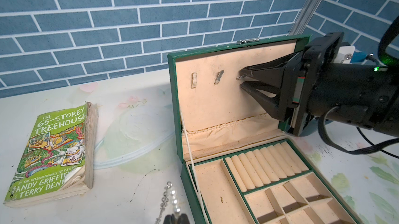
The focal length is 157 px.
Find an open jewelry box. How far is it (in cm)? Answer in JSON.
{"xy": [186, 179], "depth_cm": 26.9}
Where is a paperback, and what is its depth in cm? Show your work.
Location: (53, 155)
Edge pixels: (23, 152), (94, 157)
Size in pixels = sqrt((94 - 23)**2 + (157 - 152)**2) = 71 px
Actual size ~ 13.6 cm
Distance from the camera = focal length * actual size / size in pixels = 157 * 13.6 / 71 = 30.1 cm
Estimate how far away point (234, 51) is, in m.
0.220
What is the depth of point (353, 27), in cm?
51.2
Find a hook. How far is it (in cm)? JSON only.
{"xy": [240, 77], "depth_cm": 24.1}
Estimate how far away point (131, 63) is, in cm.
52.7
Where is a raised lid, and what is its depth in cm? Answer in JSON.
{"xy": [212, 103], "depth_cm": 25.3}
